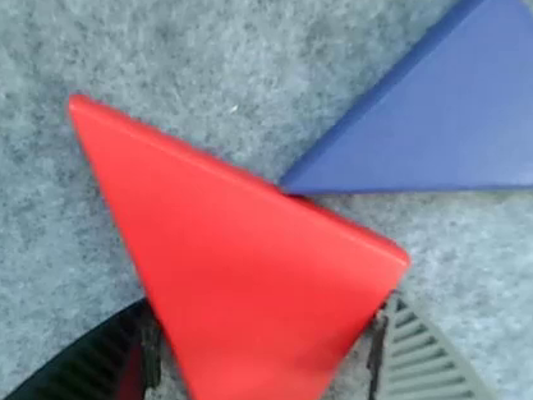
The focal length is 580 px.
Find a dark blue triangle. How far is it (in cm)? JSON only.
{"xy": [462, 113], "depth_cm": 9.5}
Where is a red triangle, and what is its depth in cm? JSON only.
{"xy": [231, 266], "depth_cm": 10.9}
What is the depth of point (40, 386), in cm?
9.7
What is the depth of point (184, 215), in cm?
10.6
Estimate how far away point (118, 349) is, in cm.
10.9
